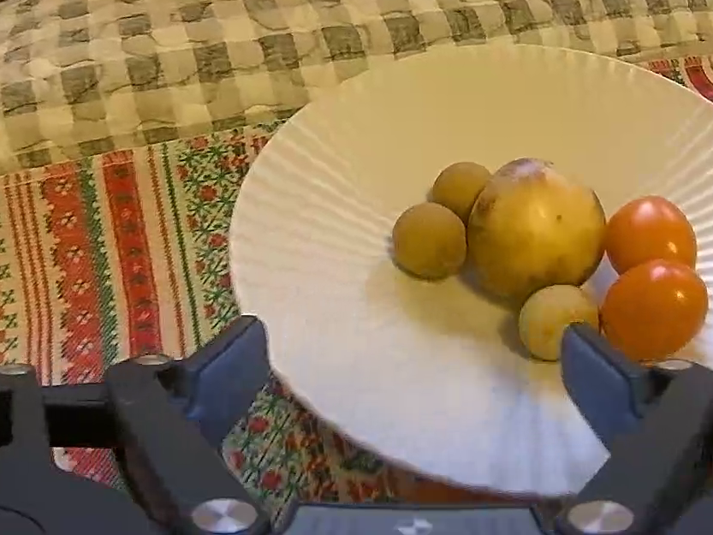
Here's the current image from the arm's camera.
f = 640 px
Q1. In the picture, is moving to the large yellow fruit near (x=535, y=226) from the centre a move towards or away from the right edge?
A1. towards

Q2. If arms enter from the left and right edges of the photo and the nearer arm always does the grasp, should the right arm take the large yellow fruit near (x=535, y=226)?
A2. yes

